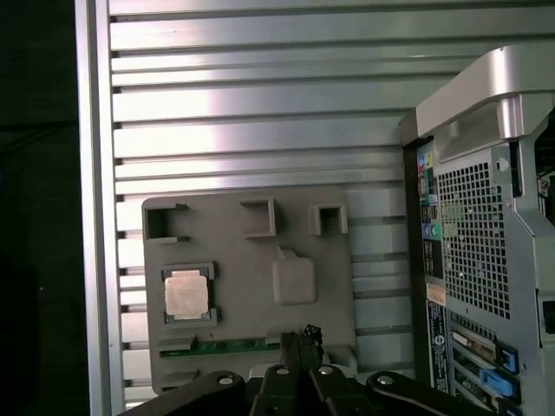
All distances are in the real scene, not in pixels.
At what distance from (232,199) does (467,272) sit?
0.229 metres

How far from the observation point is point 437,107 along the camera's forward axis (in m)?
0.282

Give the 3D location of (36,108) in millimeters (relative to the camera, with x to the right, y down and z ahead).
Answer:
(-854, -371, 1211)

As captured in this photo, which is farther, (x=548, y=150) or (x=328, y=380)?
(x=548, y=150)

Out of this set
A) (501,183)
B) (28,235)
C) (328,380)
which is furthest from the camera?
(28,235)

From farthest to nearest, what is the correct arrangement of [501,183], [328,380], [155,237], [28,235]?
1. [28,235]
2. [155,237]
3. [501,183]
4. [328,380]

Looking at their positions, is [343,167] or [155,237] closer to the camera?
[155,237]

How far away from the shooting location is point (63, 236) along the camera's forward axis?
1.196 meters

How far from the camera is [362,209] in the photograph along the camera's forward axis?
1.229ft

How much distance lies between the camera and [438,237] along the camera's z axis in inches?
12.77

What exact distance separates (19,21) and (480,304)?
1.636 m

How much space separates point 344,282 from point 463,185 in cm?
15.3

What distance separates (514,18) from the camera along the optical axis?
380mm

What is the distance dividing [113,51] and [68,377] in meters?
1.220

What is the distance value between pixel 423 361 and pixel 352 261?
127mm

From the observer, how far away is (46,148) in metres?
1.206

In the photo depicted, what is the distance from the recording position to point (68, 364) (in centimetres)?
117.7

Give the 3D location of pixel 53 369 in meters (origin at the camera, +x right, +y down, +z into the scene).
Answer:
(-0.773, 0.544, 1.177)

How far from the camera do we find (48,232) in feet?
3.925

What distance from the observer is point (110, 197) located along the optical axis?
14.59 inches

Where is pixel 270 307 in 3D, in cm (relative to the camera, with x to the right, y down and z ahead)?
(-0.7, 10.0, 36.3)

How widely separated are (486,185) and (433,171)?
81 millimetres
